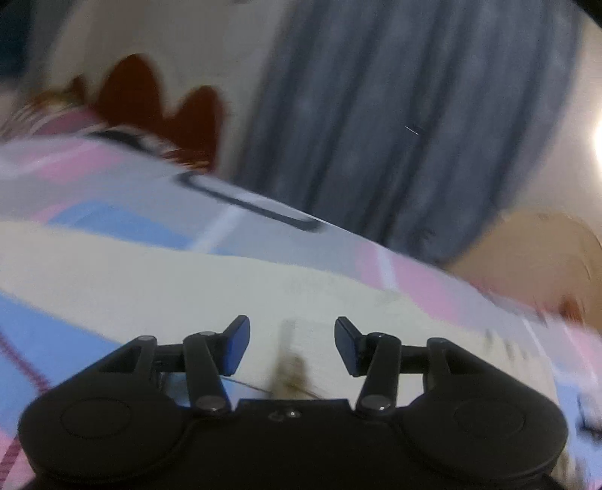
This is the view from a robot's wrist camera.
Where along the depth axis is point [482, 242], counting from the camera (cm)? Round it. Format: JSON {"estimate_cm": 120}
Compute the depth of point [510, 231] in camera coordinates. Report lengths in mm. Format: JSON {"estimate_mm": 1151}
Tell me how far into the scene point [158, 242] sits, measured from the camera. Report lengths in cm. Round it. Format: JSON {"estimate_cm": 27}
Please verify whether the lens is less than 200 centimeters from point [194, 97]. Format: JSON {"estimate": true}
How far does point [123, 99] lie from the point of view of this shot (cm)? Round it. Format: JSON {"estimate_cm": 118}
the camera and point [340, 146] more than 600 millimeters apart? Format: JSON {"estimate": true}
